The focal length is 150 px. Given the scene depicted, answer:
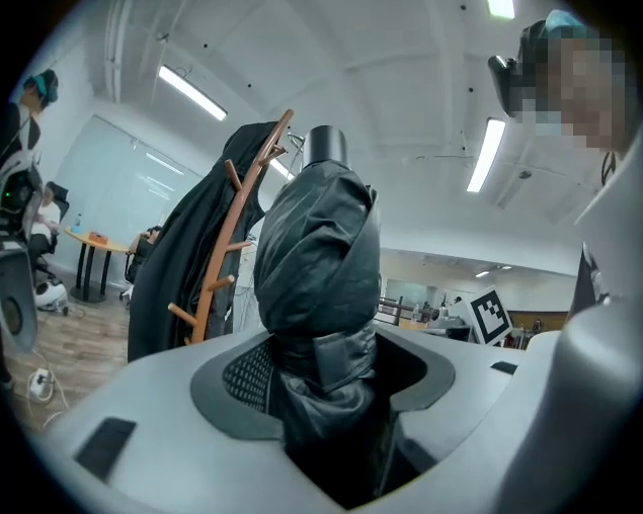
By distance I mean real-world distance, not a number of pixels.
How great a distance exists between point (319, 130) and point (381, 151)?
338.4 cm

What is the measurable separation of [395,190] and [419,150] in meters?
1.148

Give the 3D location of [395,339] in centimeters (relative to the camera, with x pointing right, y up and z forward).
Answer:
(4.6, -5.2, 8.5)

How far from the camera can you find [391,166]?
2750 millimetres

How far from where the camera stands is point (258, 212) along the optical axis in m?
0.545

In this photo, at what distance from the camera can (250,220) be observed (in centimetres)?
52.1

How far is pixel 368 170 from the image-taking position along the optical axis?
314.9cm

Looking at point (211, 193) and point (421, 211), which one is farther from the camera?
point (421, 211)

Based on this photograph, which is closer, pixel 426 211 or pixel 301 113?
pixel 301 113

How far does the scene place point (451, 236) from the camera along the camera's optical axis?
2.702 m

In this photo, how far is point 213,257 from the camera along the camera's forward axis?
0.363m

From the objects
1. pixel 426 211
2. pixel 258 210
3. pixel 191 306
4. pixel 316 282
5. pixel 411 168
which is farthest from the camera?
pixel 426 211

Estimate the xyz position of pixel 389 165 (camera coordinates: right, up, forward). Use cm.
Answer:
(140.9, 191.0, 274.7)

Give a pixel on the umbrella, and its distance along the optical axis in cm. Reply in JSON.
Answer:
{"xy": [316, 262], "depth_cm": 8.2}

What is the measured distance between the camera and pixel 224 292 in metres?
0.408

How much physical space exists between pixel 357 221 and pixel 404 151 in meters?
3.400

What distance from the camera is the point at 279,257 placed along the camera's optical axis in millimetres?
89

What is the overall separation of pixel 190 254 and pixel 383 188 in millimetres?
3896
